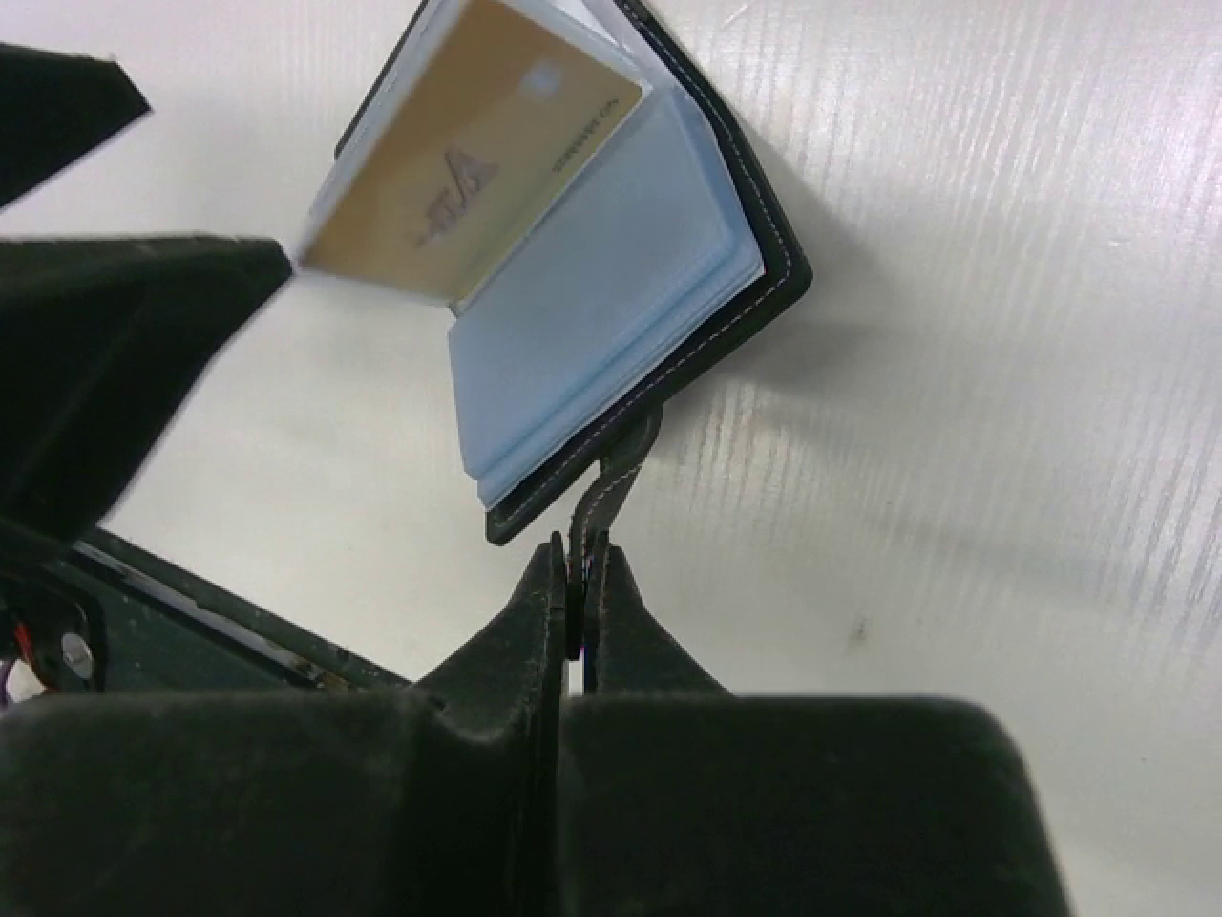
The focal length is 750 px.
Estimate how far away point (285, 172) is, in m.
0.261
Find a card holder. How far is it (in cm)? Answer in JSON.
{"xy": [613, 306], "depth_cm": 16.6}
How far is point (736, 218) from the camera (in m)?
0.151
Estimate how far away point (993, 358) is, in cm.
17.0
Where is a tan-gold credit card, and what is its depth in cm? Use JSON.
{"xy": [510, 106], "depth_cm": 16.6}
